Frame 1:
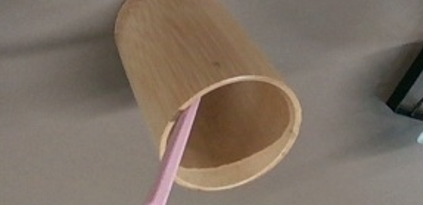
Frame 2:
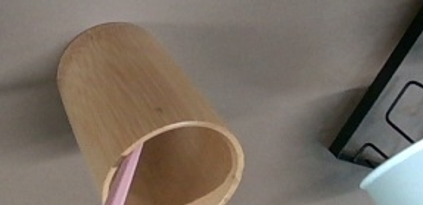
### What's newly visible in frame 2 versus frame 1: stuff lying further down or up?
Up.

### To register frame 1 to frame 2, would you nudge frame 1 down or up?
Down.

